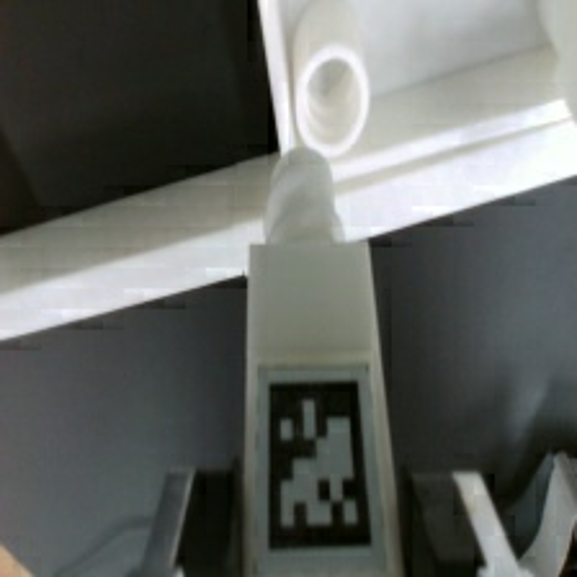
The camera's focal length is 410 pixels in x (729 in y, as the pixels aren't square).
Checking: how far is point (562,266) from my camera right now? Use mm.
That's 271 mm.

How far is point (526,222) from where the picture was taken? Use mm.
Around 255 mm.

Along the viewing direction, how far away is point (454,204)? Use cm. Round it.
Estimated at 21 cm.

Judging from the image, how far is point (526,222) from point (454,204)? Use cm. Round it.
Roughly 8 cm in a straight line.

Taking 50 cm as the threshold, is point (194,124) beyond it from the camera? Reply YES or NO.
NO

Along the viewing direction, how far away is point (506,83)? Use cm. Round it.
20 cm.

